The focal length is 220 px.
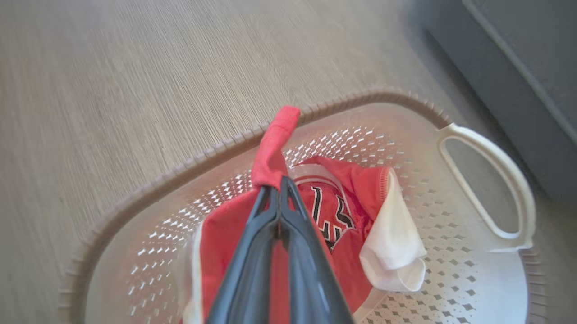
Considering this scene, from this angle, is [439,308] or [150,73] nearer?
[439,308]

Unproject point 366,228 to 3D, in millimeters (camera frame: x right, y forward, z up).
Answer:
(76, 213, -70)

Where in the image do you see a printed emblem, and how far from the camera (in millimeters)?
(331, 216), 228 millimeters

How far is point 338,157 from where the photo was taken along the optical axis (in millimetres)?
241

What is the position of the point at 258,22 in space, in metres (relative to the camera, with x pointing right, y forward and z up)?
(-0.048, 0.383, 0.230)

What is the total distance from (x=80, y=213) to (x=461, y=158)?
55.2 centimetres

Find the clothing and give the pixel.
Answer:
(272, 148)

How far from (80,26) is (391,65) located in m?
0.513

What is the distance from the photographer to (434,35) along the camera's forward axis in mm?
388

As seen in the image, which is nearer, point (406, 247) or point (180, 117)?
point (406, 247)

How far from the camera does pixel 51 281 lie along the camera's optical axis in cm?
22.0

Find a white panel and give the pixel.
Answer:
(391, 245)

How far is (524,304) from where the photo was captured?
0.153 metres

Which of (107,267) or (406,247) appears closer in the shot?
(107,267)

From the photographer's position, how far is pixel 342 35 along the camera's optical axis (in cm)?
41.4

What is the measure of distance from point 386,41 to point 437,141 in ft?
1.088

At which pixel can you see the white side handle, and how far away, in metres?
(518, 189), 0.153 metres

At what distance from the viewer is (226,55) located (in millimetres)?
350

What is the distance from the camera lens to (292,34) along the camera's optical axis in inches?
15.33

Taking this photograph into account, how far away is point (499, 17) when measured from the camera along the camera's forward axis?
0.284m

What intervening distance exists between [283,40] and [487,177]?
1.398ft
